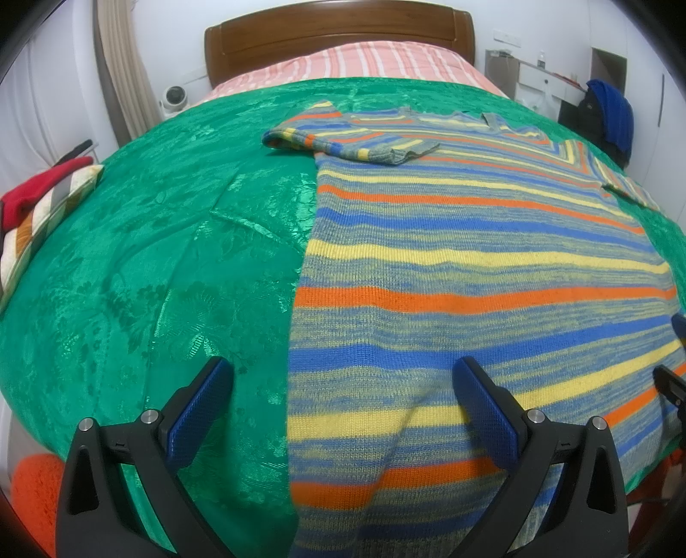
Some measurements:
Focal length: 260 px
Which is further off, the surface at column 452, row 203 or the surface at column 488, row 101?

The surface at column 488, row 101 is farther.

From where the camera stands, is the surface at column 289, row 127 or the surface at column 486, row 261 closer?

The surface at column 486, row 261 is nearer the lens.

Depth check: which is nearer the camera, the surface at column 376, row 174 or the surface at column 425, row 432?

The surface at column 425, row 432, by the look of it.

